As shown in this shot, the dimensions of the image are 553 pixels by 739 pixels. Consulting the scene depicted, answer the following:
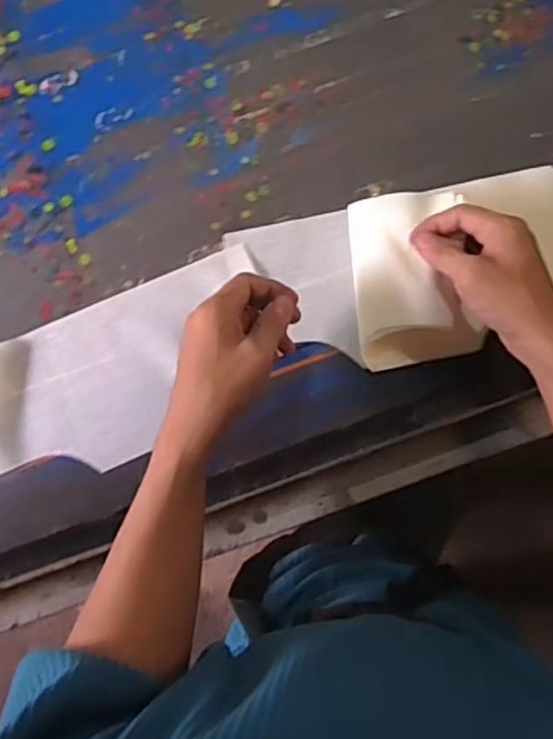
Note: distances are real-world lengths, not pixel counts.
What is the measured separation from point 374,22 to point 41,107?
0.310 metres

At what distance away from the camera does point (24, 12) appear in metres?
0.626

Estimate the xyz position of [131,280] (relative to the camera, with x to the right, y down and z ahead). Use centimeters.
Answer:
(-12.5, -7.7, 58.5)

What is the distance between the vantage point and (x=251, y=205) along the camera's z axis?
58.6cm

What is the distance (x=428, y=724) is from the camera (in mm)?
341

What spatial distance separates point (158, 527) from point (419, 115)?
40.5 cm

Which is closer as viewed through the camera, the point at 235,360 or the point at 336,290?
the point at 235,360

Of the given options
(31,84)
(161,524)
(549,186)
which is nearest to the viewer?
(161,524)

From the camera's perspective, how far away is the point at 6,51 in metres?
0.624

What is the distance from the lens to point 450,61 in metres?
0.583

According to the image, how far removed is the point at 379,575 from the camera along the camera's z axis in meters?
0.627

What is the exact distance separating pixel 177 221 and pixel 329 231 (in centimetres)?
13.4

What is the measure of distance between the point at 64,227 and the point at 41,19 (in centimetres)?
20.1

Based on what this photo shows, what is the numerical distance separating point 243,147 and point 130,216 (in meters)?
0.116

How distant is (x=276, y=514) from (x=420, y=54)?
1.371ft

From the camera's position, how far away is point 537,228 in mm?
548

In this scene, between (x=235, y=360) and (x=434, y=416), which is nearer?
(x=235, y=360)

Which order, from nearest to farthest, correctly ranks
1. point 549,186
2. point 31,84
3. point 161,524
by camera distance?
point 161,524
point 549,186
point 31,84

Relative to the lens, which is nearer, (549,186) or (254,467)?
(549,186)

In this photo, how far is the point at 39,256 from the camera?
1.962 ft

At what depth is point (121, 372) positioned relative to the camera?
581 mm

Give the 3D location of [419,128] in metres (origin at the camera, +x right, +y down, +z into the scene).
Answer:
(0.125, -0.209, 0.580)

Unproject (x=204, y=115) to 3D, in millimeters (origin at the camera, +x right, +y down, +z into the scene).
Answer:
(-64, -227, 600)
